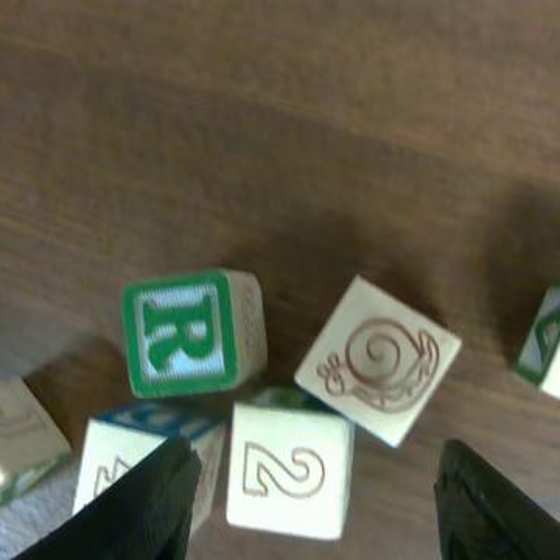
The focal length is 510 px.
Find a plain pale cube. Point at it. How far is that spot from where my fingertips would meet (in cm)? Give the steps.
Where the fingertips would meet: at (311, 463), depth ≈ 9.5 cm
Plain pale cube: at (291, 442), depth ≈ 12.4 cm
Ahead = object depth − fingertip depth = 12.4 − 9.5 = 2.9 cm
Right of the fingertips ≈ -0.5 cm
Down from the fingertips ≈ 0.6 cm
Distance = √(ahead² + right² + down²) = √(2.9² + (-0.5)² + 0.6²) = 3.0 cm
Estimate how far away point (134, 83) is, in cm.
17.1
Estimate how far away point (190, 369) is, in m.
0.130
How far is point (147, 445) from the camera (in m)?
0.130
